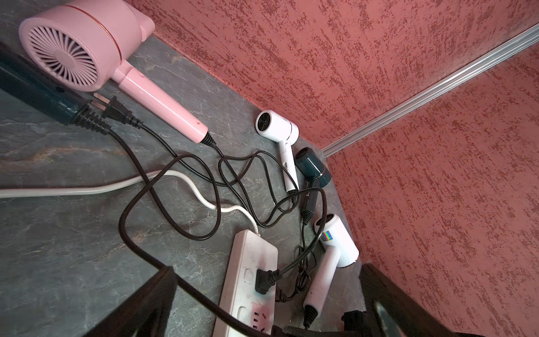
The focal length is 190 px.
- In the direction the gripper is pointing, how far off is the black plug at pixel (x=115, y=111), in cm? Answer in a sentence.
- The approach-axis offset between the TCP and the black plug at pixel (x=115, y=111) is 17.0 cm.
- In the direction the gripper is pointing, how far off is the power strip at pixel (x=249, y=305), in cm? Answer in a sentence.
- The approach-axis offset between the TCP and the power strip at pixel (x=249, y=305) is 8.0 cm.
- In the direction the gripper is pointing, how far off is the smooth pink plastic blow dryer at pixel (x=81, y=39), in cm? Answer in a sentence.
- The approach-axis offset between the TCP and the smooth pink plastic blow dryer at pixel (x=81, y=39) is 15.9 cm.
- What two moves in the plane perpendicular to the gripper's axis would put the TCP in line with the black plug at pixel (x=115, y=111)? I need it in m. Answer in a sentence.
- Aligning the claw with the black plug at pixel (x=115, y=111) in the gripper's frame takes 0.184 m left and 0.041 m up.
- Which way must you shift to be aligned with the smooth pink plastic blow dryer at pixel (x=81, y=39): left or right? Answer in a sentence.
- To center on the smooth pink plastic blow dryer at pixel (x=81, y=39), the arm must translate left.
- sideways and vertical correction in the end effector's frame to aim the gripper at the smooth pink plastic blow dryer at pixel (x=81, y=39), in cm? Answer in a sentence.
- The sideways and vertical offset from the gripper's axis to the smooth pink plastic blow dryer at pixel (x=81, y=39) is 18.5 cm left and 11.0 cm up.
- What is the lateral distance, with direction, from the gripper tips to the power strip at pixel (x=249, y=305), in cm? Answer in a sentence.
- The side-to-side move that centers the gripper on the power strip at pixel (x=249, y=305) is 2.3 cm left.
